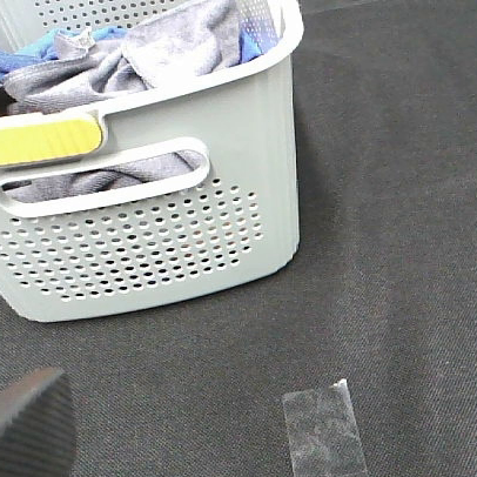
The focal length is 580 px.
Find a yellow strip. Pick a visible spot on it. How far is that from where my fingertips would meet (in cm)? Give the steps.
Where the fingertips would meet: at (284, 408), depth ≈ 12.1 cm
Yellow strip: at (32, 138), depth ≈ 29.6 cm
Ahead = object depth − fingertip depth = 29.6 − 12.1 = 17.5 cm
Right of the fingertips ≈ -12.8 cm
Down from the fingertips ≈ -9.2 cm
Straight-line distance = √(ahead² + right² + down²) = √(17.5² + (-12.8)² + (-9.2)²) = 23.6 cm
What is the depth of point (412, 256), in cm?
46.1
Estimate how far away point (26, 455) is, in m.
0.099
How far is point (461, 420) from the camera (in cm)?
37.1
